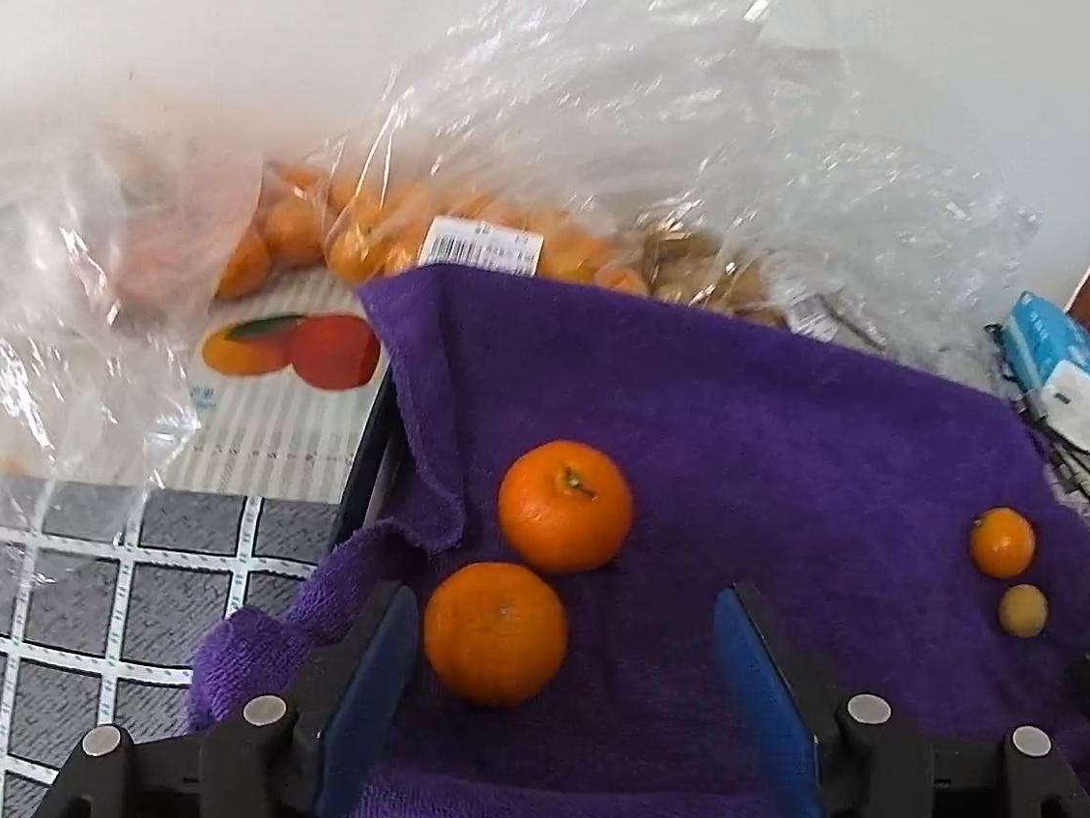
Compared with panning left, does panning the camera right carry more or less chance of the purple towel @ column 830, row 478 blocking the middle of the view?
more
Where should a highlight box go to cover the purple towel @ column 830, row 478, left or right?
right
